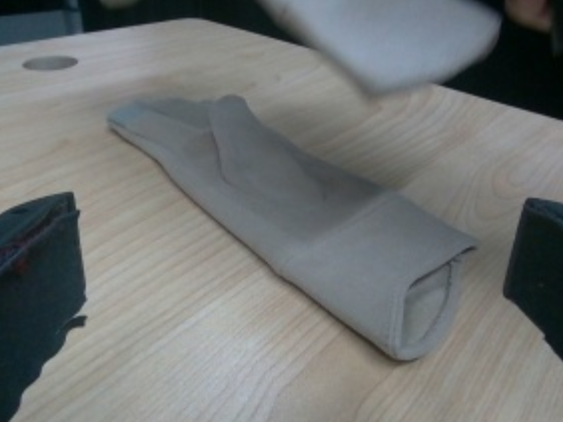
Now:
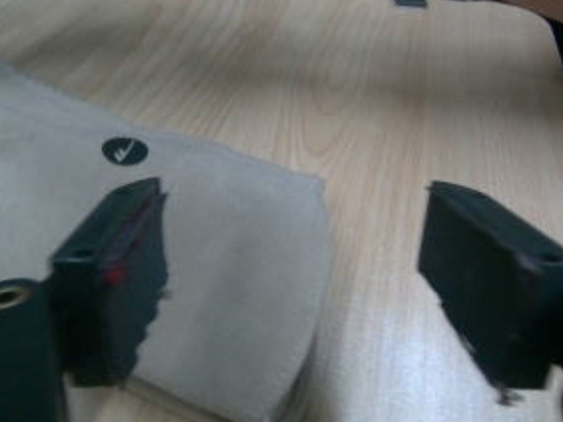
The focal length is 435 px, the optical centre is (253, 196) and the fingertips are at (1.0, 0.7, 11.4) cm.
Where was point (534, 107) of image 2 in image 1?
out of view
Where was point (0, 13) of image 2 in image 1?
[269, 91]
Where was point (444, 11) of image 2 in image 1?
out of view
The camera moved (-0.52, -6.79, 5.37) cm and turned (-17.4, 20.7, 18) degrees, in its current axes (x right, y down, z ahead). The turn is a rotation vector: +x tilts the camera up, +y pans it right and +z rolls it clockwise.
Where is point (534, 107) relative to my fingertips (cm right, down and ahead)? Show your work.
Same point in image 1: out of view, so can't triangulate
Depth ≈ 22.5 cm
Right of the camera ≈ 14.7 cm
Down from the camera ≈ -4.7 cm
Offset = (right, down, depth) - fingertips = (14.7, -4.7, 22.5) - (1.0, 0.7, 11.4) = (13.7, -5.4, 11.1) cm
Between the fingers? no
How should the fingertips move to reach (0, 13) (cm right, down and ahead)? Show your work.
Same point in image 1: (269, 91)
Lens distortion: small
Corrected for the turn = (269, 91) rotated by (17.4, -20.7, -18) degrees = (33, -50)
Parallax in y = -50 - 13 = -63 px
Pixels from centre = -50 - 196 = -246 px
Depth = (focal length * move down - pixels from centre * move ahead) / parallax = (435 * (-6.79) - (-246) * 5.37) / (-63) = (-2953.65 - (-1321.02)) / (-63) = -1632.63 / (-63) = 25.9 cm
Right of the camera ≈ -15.2 cm
Down from the camera ≈ -11.0 cm
Offset = (right, down, depth) - fingertips = (-15.2, -11.0, 25.9) - (1.0, 0.7, 11.4) = (-16.2, -11.7, 14.5) cm
Between the fingers? no
